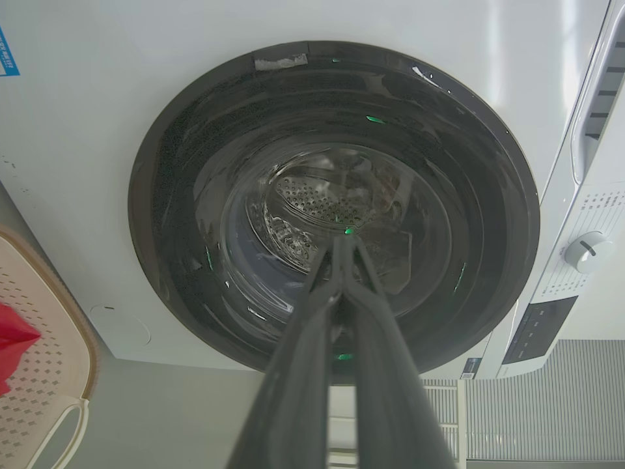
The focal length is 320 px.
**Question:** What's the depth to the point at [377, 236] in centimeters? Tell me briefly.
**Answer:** 45.6 cm or so.

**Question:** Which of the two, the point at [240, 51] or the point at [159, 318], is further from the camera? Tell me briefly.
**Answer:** the point at [159, 318]

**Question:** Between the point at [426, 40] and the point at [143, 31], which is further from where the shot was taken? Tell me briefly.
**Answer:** I think the point at [143, 31].

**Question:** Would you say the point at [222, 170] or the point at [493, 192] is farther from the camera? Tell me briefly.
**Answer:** Farther: the point at [222, 170]

